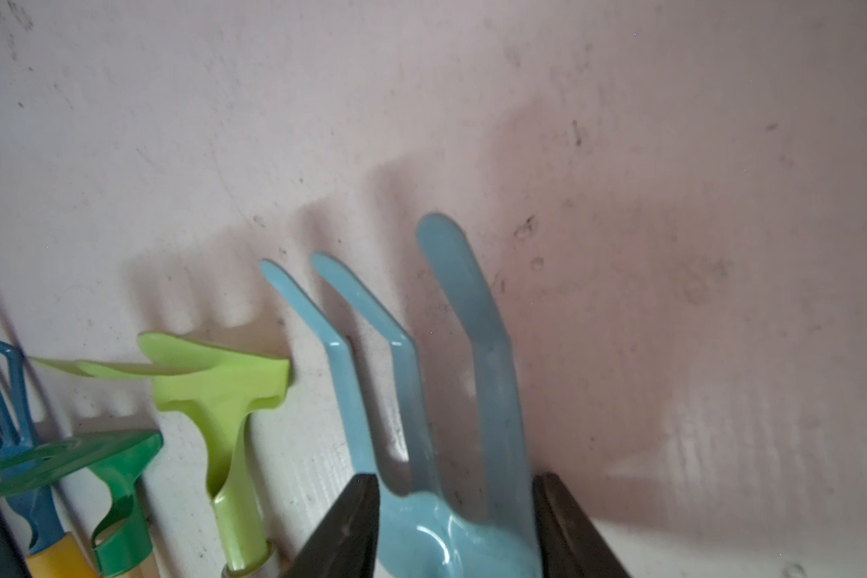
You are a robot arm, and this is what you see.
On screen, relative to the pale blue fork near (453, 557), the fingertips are higher.
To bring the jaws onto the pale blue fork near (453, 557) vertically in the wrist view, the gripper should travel 24 mm down.
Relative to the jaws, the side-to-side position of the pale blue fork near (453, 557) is 3 mm to the left.
